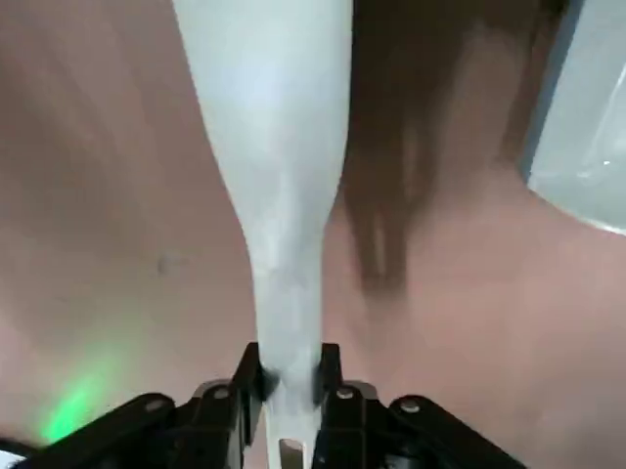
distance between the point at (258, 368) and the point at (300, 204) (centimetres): 6.4
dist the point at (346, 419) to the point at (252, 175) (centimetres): 6.6
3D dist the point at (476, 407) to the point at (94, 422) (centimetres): 26.1
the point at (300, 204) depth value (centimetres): 10.1
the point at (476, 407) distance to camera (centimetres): 27.5
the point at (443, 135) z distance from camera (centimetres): 14.6
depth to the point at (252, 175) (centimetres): 9.7
